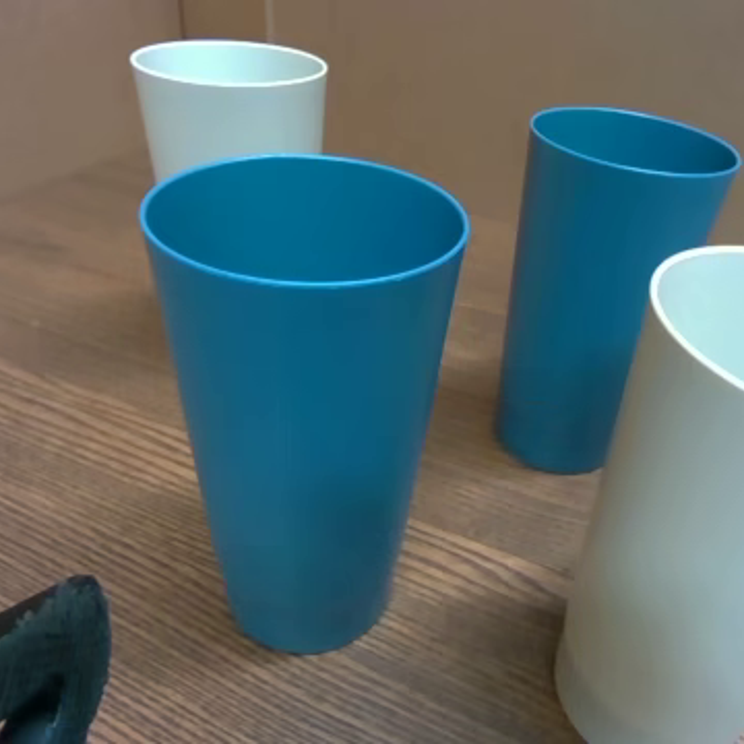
Compared with the jaws, the blue cup at (306, 244) is off to the left.
Only counting the approach direction, the blue cup at (306, 244) is forward of the fingertip plane by 16.2 centimeters.
